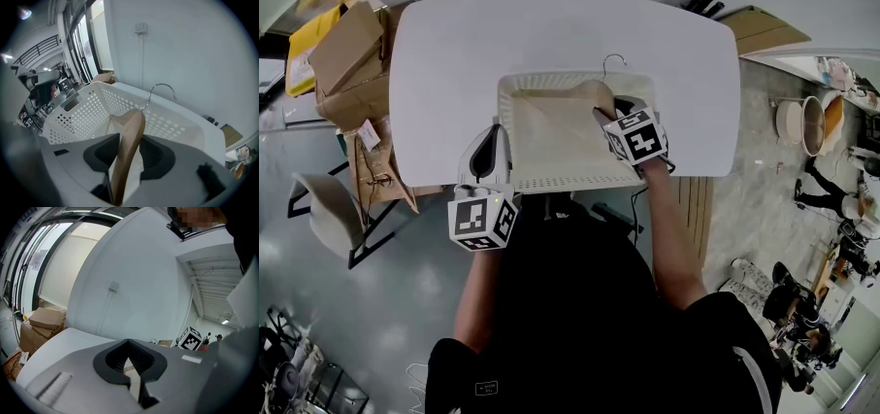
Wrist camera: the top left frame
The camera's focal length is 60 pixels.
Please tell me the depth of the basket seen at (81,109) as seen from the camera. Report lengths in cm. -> Around 20.8 centimetres.
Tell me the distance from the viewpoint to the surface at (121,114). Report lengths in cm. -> It's 24.4 centimetres away.
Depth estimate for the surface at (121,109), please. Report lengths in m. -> About 0.222 metres.
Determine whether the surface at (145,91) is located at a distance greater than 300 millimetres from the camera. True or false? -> True
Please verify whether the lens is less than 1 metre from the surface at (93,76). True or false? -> False
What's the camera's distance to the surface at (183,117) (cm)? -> The depth is 9.0 centimetres.
